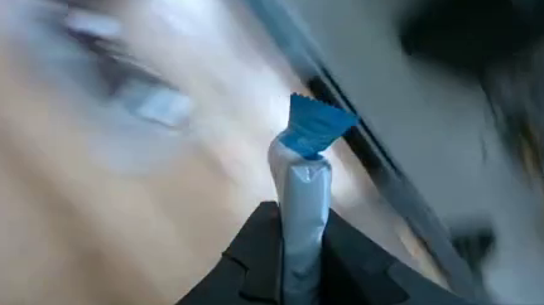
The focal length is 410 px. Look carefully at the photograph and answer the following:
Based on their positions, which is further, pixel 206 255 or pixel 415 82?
pixel 415 82

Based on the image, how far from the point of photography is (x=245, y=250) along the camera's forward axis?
0.078 meters

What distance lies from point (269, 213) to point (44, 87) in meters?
0.206

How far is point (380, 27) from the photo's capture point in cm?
218.1

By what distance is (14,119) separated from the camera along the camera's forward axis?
0.229m

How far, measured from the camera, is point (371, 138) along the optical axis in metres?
0.375

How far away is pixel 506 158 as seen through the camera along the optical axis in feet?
7.902

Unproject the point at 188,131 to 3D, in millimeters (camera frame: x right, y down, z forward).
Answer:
(-59, -15, 289)

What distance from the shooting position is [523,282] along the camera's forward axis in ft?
6.632

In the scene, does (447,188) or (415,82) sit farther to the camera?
(415,82)

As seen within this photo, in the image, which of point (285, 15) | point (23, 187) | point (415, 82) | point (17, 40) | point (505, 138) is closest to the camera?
point (23, 187)

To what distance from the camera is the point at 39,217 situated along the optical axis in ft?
0.711

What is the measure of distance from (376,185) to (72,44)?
0.270 metres

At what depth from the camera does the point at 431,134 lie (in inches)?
81.28

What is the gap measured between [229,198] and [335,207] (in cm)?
9.8

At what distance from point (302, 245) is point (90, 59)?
8.68 inches

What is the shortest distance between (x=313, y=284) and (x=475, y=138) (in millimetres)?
2480

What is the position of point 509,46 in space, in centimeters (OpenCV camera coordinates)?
(123.1, -55.3, 213.2)

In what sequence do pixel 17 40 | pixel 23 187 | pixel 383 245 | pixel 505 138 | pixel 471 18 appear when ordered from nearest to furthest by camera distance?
pixel 23 187 < pixel 17 40 < pixel 383 245 < pixel 471 18 < pixel 505 138

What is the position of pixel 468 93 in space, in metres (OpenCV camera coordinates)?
(1.171, -0.349, 2.447)

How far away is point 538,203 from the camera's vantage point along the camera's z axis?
2.425 m

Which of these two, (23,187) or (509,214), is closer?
(23,187)

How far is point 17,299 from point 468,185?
219.6cm
